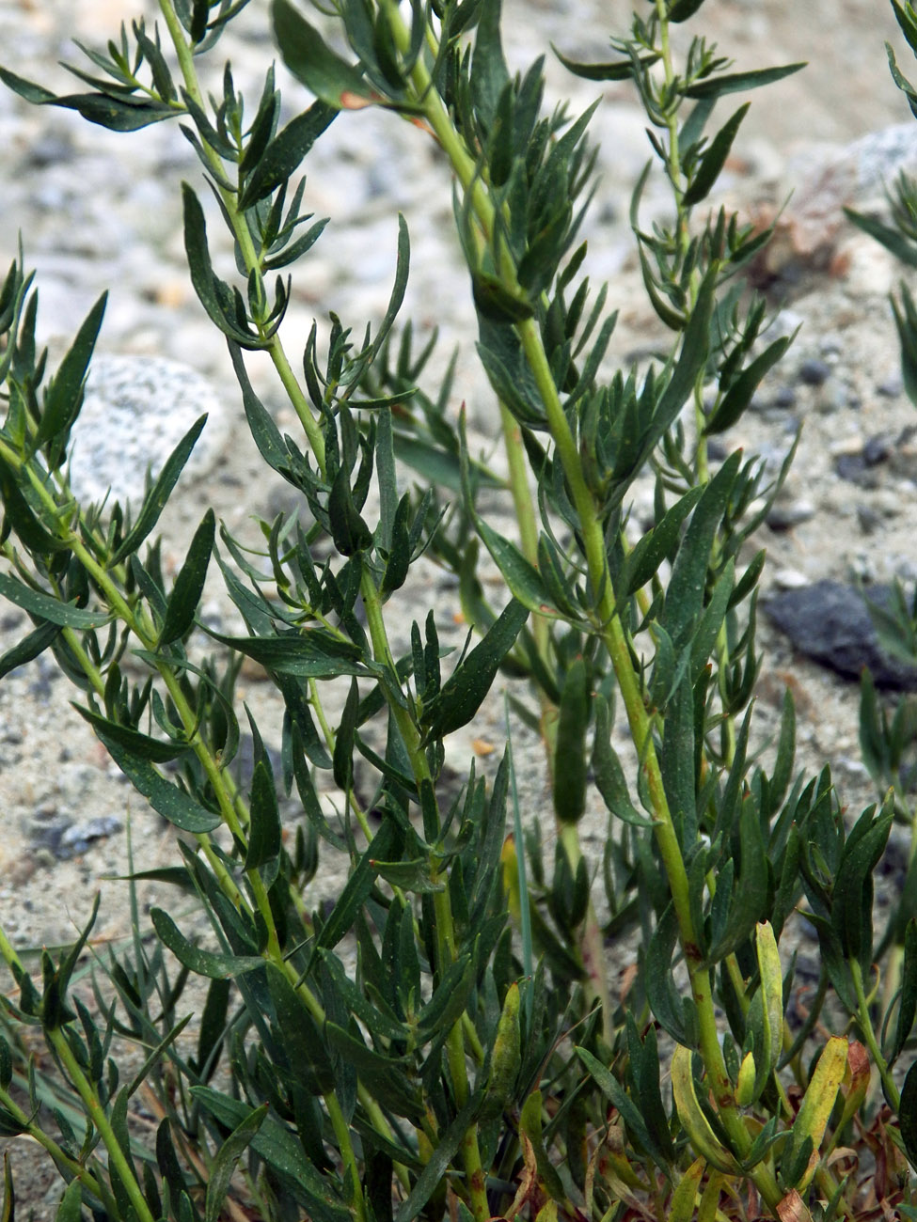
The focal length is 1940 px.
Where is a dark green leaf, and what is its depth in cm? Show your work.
Location: (696, 554)
Opposite edges: (676, 647), (733, 453)
Size in pixels = √((733 − 676)² + (647 − 453)²) = 202 px
Actual size ≈ 3.7 cm
Distance = focal length × actual size / size in pixels = 1940 × 3.7 / 202 = 35.5 cm
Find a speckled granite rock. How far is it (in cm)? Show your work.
Location: (141, 424)
Opposite edges: (70, 471), (208, 382)
Size in pixels = √((208 − 70)² + (471 − 382)²) = 164 px
Actual size ≈ 6.2 cm
Distance = focal length × actual size / size in pixels = 1940 × 6.2 / 164 = 73.3 cm
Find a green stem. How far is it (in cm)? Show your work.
Location: (872, 1037)
Opposite edges: (848, 960), (896, 1112)
Size in pixels = √((896 − 848)² + (1112 − 960)²) = 159 px
Actual size ≈ 3.3 cm
Distance = focal length × actual size / size in pixels = 1940 × 3.3 / 159 = 40.3 cm
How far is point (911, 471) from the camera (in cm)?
71.5
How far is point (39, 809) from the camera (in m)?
0.602
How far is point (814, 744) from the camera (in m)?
0.611
